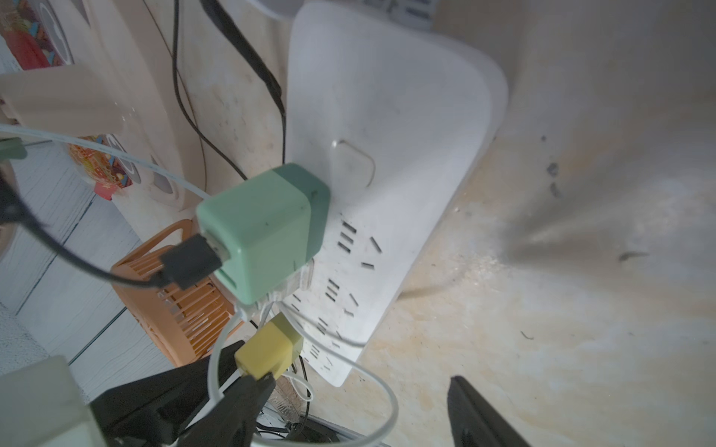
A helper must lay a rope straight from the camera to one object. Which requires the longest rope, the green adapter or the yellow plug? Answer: The yellow plug
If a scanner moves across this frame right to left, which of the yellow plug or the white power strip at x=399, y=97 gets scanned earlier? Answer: The white power strip
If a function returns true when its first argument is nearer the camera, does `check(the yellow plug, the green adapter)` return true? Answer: No
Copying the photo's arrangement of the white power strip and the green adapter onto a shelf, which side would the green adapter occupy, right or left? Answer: Left
